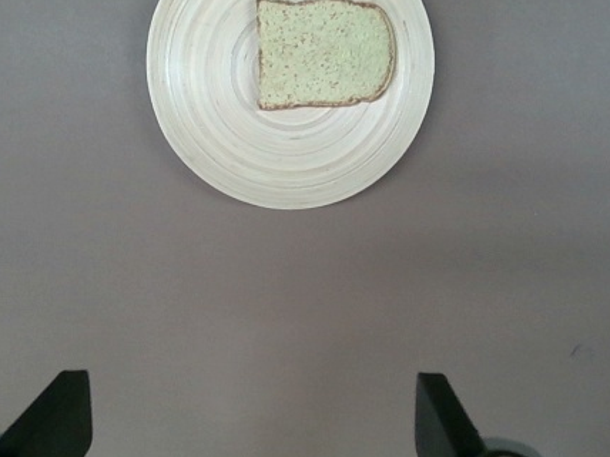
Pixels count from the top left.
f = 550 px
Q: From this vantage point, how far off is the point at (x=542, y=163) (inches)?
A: 24.7 inches, roughly.
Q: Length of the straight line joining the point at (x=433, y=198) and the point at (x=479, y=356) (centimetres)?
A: Close to 20.4 centimetres.
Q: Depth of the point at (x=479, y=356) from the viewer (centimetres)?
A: Around 68.4 centimetres.
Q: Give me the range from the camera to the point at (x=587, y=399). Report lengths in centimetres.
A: Looks like 69.5 centimetres.
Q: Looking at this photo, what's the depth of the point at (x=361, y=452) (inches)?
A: Around 28.2 inches.
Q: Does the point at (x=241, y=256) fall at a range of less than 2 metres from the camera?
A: yep
